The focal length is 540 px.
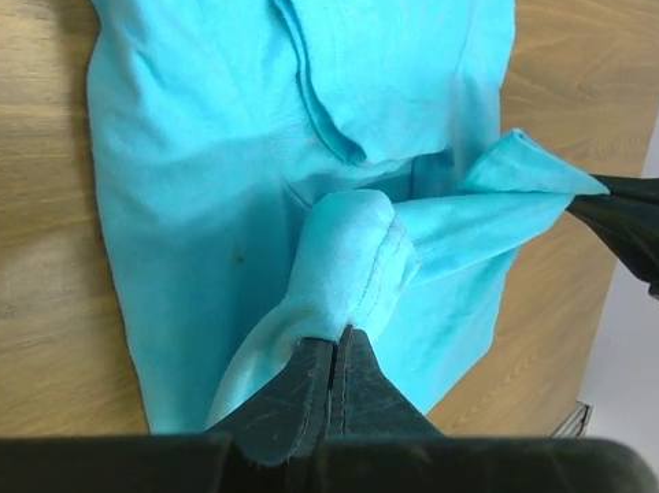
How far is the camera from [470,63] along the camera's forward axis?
0.913ft

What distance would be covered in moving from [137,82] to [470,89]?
0.619 feet

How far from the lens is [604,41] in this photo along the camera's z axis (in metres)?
0.44

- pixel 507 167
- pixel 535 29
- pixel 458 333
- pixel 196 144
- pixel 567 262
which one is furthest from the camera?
pixel 567 262

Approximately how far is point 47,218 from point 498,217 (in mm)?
182

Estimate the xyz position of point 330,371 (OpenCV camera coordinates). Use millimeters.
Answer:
(0, 25, 107)

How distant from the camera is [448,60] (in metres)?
0.26

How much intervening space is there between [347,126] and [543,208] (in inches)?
4.29

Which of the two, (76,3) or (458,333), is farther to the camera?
(458,333)

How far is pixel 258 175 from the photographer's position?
0.19m

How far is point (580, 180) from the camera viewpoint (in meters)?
0.26

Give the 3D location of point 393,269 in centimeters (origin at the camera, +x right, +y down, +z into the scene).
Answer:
(2.2, 0.8, 18.4)

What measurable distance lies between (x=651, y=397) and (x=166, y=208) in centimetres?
81.6

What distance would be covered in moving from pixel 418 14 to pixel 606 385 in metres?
0.75

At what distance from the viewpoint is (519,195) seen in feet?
0.85

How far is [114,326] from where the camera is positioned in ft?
0.59

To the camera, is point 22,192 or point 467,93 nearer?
point 22,192

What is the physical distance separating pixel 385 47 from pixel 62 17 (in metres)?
0.12

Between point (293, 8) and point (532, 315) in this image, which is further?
point (532, 315)

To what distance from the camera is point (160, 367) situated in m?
0.18

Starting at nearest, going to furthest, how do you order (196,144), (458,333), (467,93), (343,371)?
(343,371)
(196,144)
(467,93)
(458,333)

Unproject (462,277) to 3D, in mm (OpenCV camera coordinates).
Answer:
(77, 18, 305)

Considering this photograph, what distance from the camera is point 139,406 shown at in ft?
0.64
